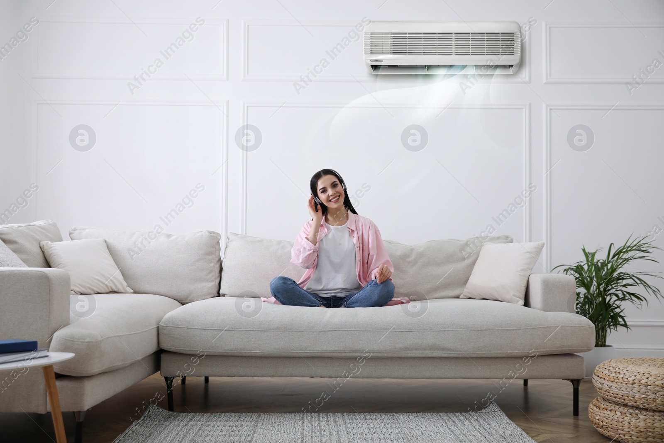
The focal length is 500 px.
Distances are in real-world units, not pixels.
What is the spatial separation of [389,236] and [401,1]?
5.27 feet

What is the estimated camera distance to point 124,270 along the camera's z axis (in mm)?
2676

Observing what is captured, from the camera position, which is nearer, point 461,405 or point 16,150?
point 461,405

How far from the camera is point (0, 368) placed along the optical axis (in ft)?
4.02

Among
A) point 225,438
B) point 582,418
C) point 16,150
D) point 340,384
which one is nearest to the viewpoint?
point 225,438

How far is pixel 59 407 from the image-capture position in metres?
1.49

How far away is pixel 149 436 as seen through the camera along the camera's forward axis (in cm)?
180

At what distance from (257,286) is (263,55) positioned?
66.1 inches

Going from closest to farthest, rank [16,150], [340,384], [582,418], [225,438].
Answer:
[225,438] < [582,418] < [340,384] < [16,150]

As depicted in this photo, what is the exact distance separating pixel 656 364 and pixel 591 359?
101 cm

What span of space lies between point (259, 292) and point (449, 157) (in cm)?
163

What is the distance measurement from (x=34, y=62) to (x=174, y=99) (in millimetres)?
967

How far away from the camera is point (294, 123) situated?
11.2 feet

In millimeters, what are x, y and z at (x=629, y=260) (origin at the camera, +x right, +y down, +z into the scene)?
(1946, 258, 3291)

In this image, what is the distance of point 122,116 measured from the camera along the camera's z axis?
3412mm

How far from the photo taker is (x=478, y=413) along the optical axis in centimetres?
211

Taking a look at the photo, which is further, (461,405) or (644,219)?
(644,219)

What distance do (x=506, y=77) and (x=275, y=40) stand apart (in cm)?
159

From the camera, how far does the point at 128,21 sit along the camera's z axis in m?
3.44

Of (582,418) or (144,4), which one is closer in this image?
(582,418)

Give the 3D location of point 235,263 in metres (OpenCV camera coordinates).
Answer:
(-0.52, 0.22, 2.71)

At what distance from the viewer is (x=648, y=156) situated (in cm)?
341

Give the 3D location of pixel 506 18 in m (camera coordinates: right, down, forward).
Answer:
(1.19, -1.38, 3.43)
